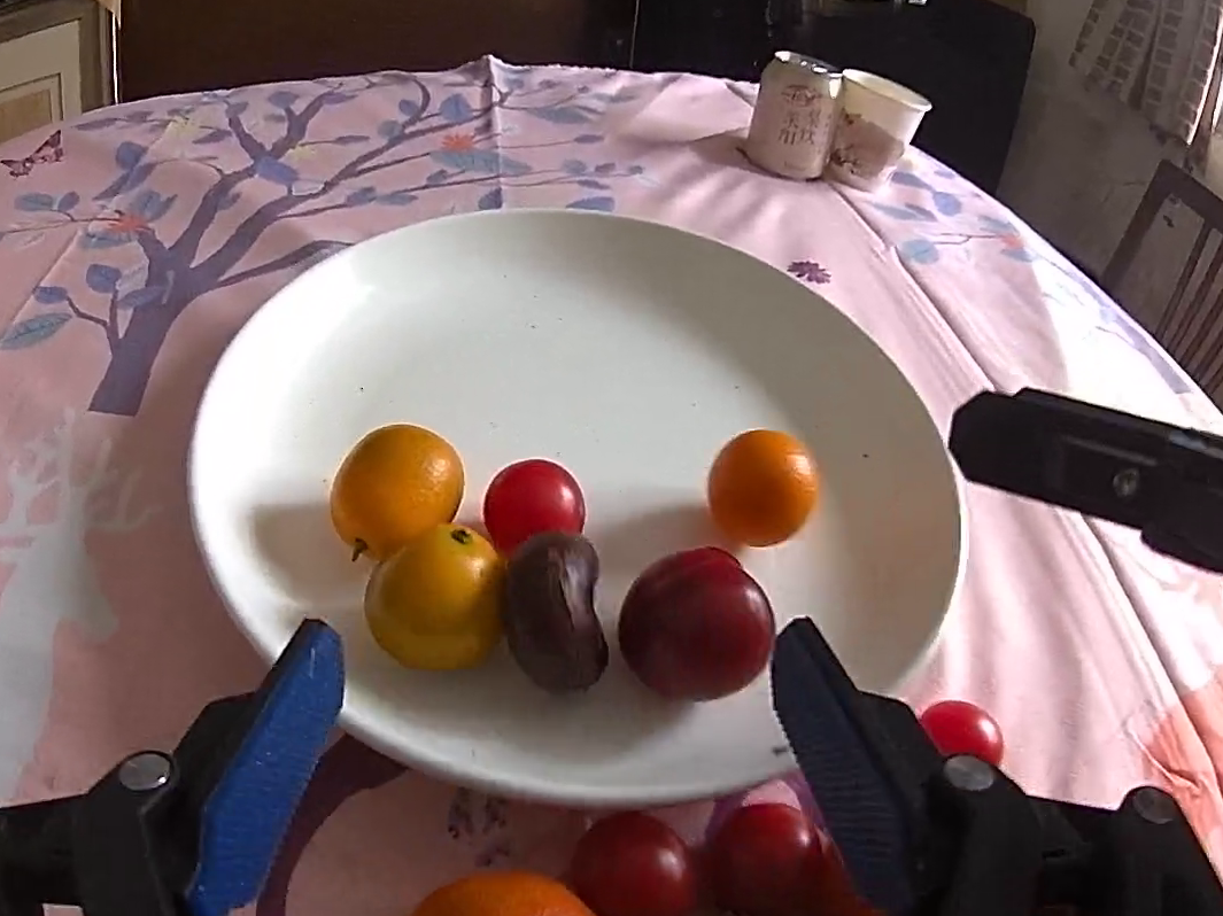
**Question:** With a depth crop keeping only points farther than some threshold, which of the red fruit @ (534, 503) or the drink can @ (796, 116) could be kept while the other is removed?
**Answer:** the drink can

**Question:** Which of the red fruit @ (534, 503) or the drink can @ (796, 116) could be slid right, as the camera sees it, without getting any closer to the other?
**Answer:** the drink can

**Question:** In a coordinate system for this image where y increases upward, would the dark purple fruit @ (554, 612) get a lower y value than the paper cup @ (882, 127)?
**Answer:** yes

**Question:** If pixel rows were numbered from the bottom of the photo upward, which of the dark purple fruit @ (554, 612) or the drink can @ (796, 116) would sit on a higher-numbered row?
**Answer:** the drink can

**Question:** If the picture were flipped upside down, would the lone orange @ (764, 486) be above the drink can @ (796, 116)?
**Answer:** yes

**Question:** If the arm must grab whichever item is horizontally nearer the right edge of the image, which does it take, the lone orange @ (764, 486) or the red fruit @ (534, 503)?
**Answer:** the lone orange

